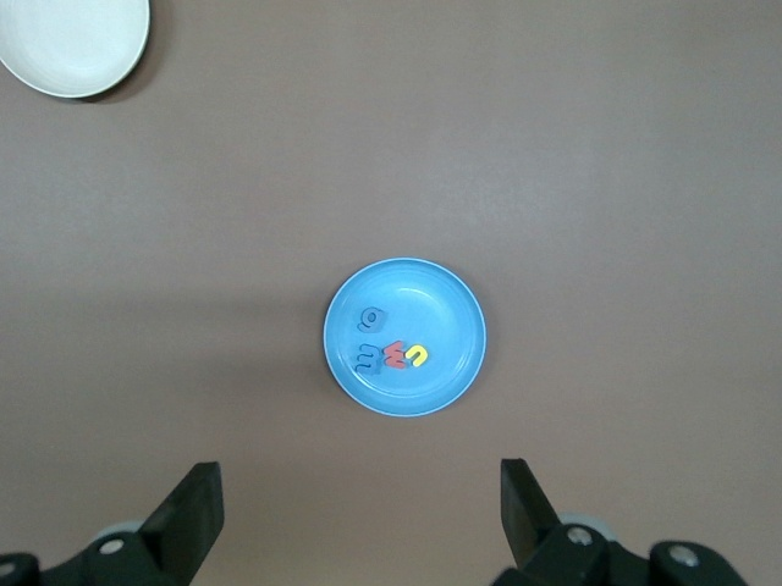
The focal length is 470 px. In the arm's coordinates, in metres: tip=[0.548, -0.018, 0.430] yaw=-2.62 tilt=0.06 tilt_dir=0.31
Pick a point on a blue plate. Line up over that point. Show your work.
Blue plate: at (406, 326)
Where the gripper would land: (401, 307)
Error right in the picture ~ 0.005 m
Error up in the picture ~ -0.025 m
Picture right, in the arm's axes = (cos(yaw), sin(yaw)) = (cos(-2.62), sin(-2.62)) = (-0.867, -0.498)
Picture up, in the arm's axes = (-sin(yaw), cos(yaw)) = (0.498, -0.867)
Move = error right * picture right + error up * picture up = 0.005 * (-0.867, -0.498) + (-0.025) * (0.498, -0.867) = (-0.017, 0.019) m
Target = tip + move = (0.548, -0.018) + (-0.017, 0.019) = (0.531, 0.001) m
Length of the move = sqrt((-0.017)**2 + 0.019**2) = 0.025 m
Lined up already (within 0.02 m)? 0.025 >= 0.02, so no
